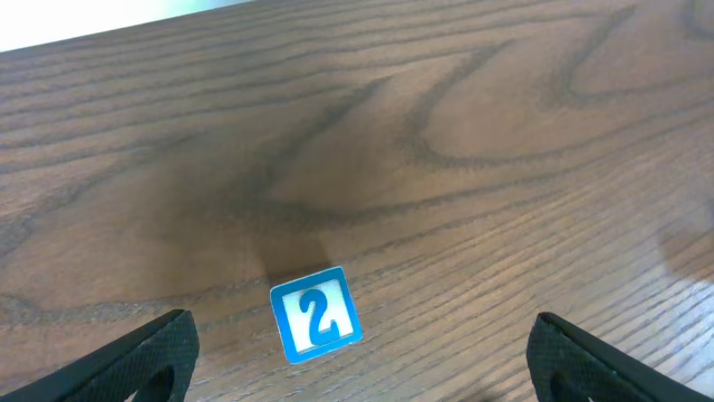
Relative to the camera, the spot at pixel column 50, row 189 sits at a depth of 15.7 cm.
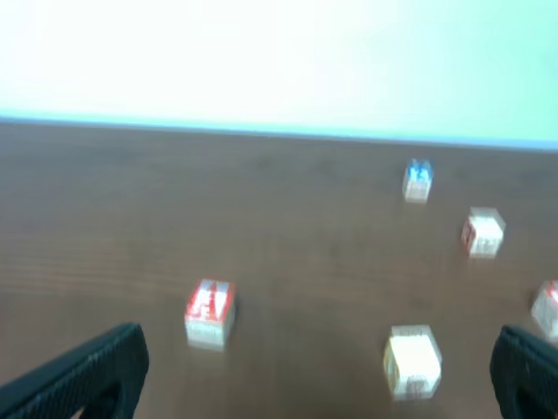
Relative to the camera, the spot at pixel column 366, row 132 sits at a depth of 63.3 cm.
